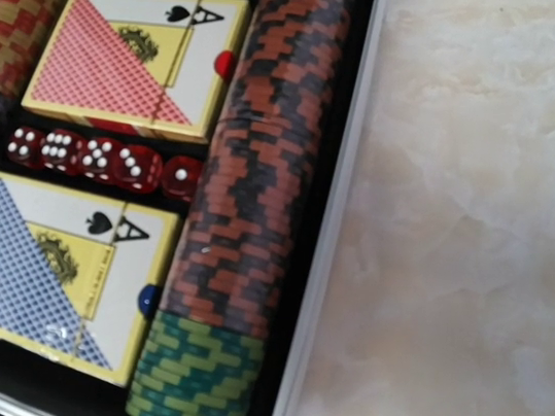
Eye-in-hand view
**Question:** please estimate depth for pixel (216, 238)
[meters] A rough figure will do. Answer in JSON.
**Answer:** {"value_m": 0.16}

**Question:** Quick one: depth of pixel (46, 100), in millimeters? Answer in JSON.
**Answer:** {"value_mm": 214}

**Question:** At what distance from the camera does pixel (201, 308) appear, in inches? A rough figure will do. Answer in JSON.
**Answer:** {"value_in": 6}

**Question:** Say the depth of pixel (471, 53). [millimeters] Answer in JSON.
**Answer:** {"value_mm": 221}

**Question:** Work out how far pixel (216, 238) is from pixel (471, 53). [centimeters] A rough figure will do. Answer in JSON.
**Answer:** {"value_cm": 14}

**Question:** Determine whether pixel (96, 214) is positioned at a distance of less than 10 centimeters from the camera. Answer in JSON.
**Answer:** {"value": false}

